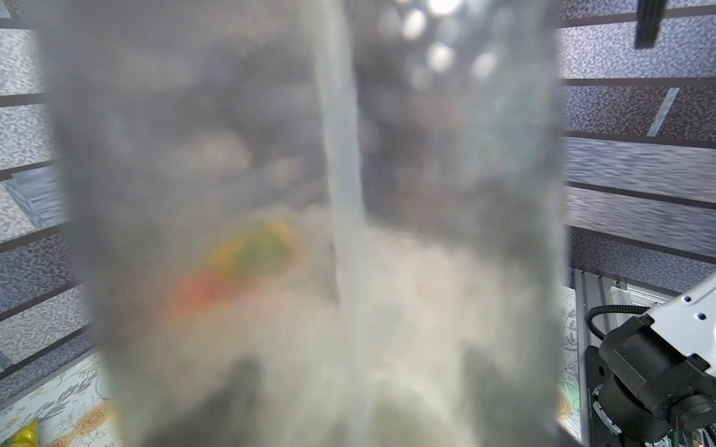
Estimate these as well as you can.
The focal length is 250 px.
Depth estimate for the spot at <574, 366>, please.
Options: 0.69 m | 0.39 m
0.39 m
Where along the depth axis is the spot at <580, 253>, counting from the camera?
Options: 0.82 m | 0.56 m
0.56 m
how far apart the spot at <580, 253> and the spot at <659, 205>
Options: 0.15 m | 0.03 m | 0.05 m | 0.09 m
0.15 m
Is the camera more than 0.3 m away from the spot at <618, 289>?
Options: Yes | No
Yes
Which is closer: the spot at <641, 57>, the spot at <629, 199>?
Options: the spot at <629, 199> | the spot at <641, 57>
the spot at <641, 57>
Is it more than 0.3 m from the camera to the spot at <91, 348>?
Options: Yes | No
Yes
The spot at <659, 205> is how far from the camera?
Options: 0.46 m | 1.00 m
0.46 m
